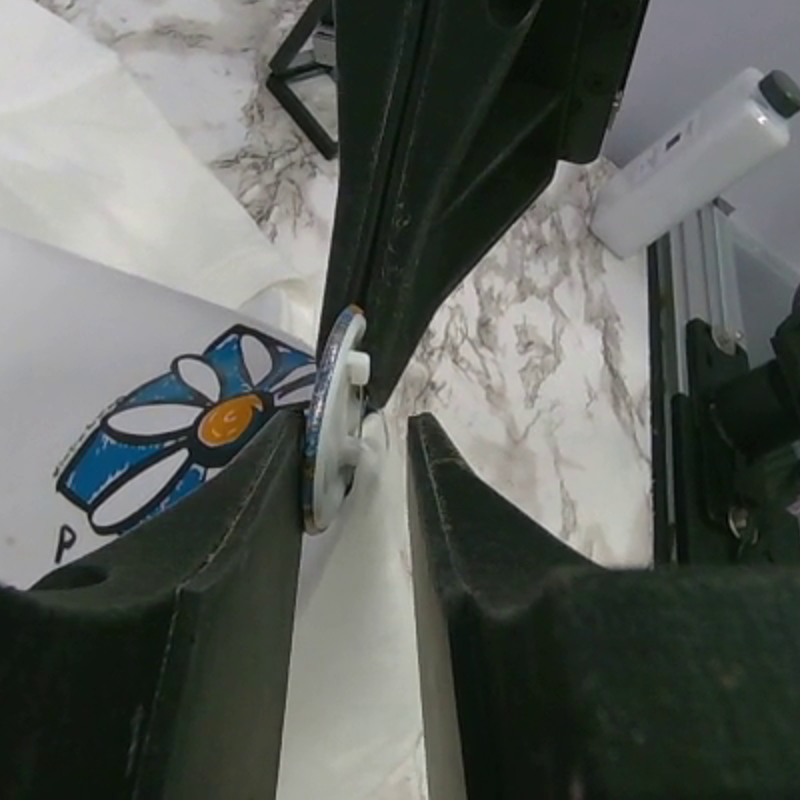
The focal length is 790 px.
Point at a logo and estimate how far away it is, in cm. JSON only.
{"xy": [181, 425], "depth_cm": 19.5}
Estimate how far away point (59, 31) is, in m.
0.438
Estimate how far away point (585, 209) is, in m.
0.681
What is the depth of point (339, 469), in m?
0.152
